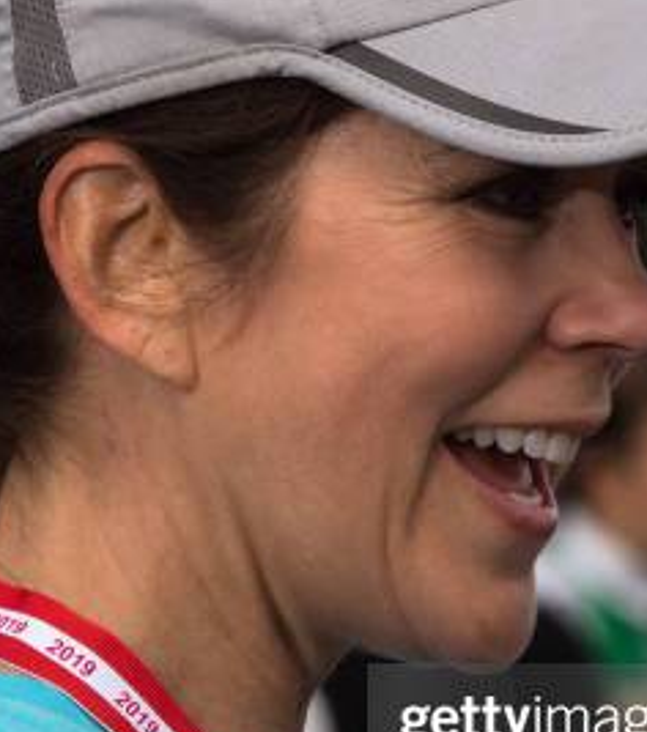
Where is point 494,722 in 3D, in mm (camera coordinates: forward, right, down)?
(1817, 116, 241)

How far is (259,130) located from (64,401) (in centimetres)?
24

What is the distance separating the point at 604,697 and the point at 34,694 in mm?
495

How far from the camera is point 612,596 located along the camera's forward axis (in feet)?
20.2

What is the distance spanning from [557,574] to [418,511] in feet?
12.7

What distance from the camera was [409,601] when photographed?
1.65m

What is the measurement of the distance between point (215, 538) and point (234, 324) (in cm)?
14

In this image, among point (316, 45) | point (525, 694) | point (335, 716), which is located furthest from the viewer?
point (335, 716)

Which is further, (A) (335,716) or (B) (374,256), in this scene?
(A) (335,716)

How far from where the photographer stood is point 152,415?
5.51 feet

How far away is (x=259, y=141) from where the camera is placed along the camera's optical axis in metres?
1.62

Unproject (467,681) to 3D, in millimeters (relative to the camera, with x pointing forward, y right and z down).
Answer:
(1828, 98, 215)

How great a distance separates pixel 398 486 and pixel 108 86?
298 mm

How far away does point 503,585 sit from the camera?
168cm

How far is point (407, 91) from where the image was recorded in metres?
1.58

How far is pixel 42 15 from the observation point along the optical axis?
1.66 metres

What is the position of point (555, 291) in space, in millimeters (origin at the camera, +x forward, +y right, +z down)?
(1645, 141, -45)

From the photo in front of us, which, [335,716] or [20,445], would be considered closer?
[20,445]

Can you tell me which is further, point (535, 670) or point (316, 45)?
point (535, 670)

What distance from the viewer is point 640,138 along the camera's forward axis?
62.0 inches

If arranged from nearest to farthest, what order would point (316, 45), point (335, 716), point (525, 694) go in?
point (316, 45)
point (525, 694)
point (335, 716)

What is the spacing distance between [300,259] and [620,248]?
8.6 inches

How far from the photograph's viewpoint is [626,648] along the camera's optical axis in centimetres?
517
